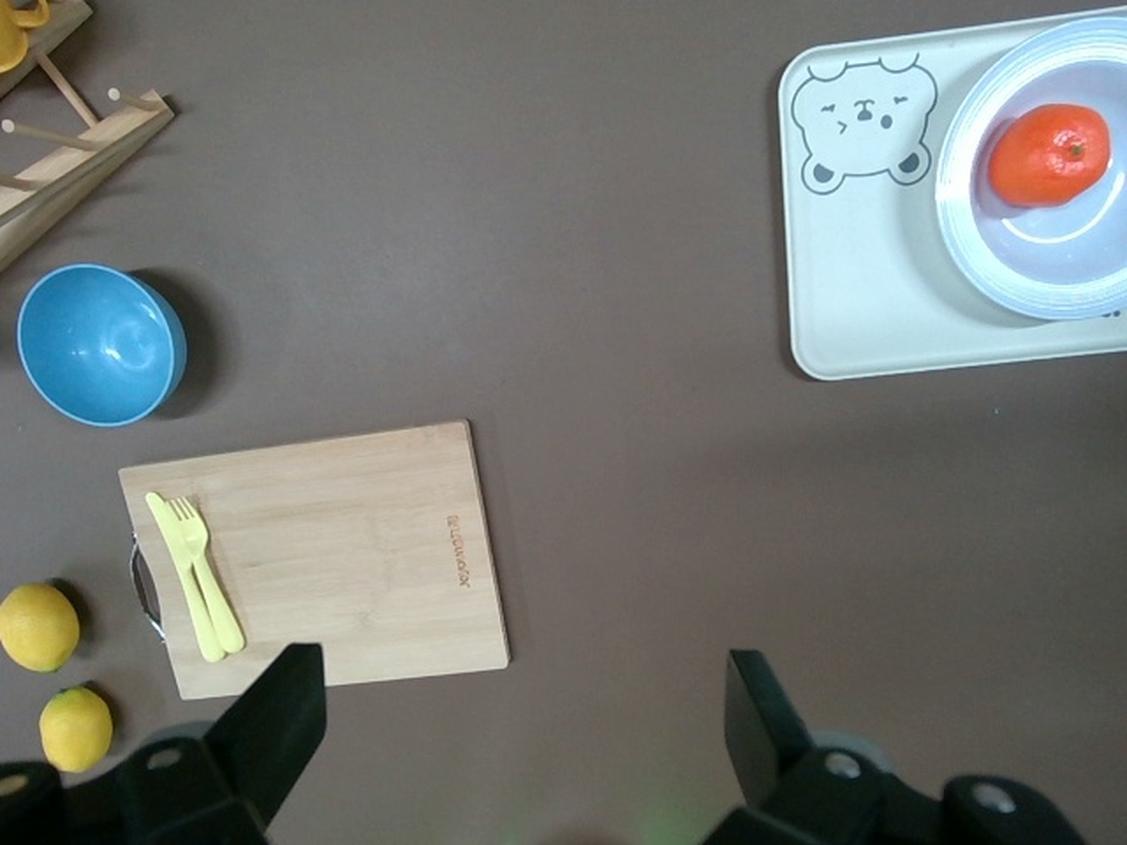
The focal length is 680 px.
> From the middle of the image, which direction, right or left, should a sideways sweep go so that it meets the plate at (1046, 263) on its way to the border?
Right
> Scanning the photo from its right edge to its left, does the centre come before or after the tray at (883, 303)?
After
